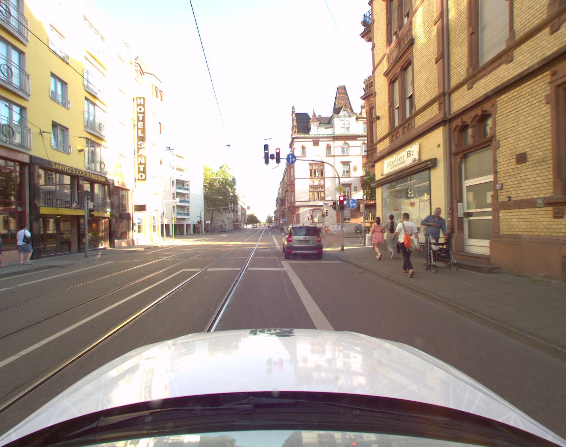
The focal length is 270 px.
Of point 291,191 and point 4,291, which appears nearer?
point 4,291

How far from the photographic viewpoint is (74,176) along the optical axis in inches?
645

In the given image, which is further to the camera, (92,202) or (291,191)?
(291,191)

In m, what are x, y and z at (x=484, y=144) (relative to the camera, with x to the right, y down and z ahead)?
(5.43, -2.12, 7.77)

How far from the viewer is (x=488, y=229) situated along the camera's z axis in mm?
7973

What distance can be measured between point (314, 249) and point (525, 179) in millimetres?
7494

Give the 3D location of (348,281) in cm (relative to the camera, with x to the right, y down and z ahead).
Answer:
(186, 164, 803)

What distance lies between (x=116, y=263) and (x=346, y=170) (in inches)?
1675

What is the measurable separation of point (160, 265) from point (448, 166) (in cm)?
1164

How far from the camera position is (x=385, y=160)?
13418 mm

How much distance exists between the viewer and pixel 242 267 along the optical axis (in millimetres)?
10328

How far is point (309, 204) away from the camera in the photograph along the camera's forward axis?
160 ft

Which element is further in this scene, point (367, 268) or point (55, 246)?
point (55, 246)

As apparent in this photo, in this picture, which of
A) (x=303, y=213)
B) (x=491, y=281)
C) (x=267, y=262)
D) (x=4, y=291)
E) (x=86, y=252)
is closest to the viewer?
(x=491, y=281)

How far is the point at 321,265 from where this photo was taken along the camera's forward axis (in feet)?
36.5

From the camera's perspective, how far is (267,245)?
71.0ft

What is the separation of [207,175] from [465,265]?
6742 cm

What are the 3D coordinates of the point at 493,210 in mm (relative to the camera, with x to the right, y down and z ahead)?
(5453, -324, 7471)

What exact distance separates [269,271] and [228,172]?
69.8 meters

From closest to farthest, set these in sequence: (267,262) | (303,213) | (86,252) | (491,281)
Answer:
(491,281) → (267,262) → (86,252) → (303,213)

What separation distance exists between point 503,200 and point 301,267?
6261 millimetres

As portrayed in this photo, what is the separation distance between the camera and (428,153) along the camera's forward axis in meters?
9.91

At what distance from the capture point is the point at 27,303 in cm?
593
